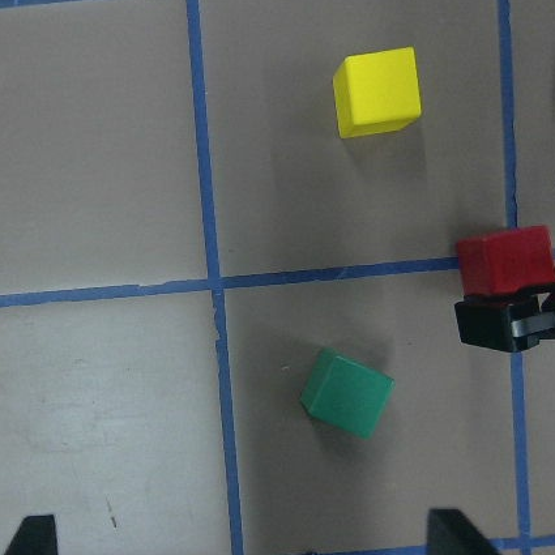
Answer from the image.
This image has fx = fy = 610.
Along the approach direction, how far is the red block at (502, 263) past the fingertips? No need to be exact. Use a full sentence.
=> Only counting the approach direction, the red block at (502, 263) is forward of the fingertip plane by 11 inches.
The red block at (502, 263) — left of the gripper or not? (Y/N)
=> N
